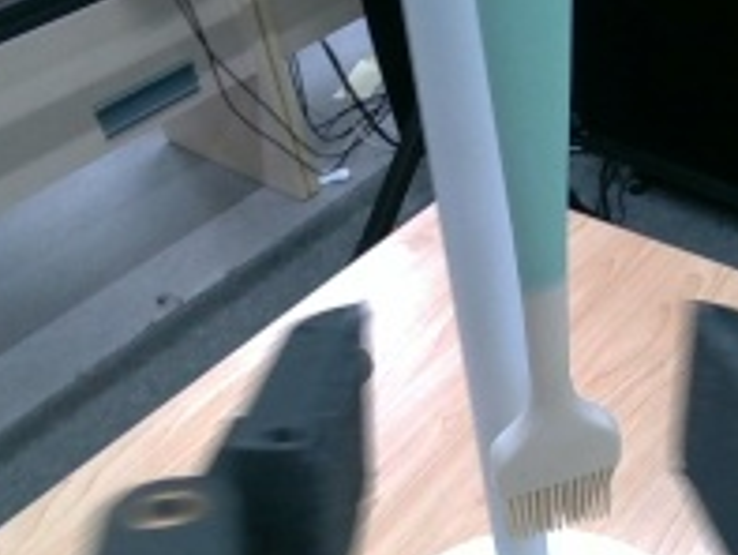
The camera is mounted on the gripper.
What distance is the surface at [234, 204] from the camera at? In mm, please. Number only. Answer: 1968
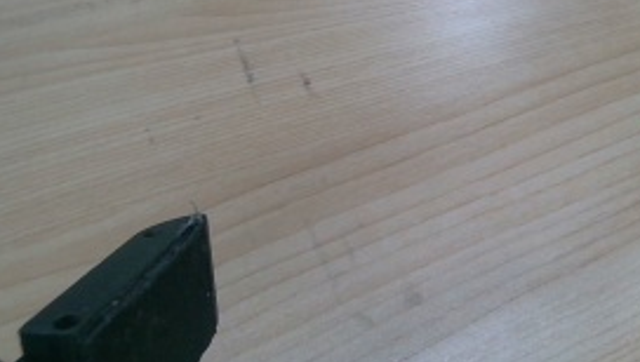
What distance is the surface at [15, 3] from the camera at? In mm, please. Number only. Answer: 259
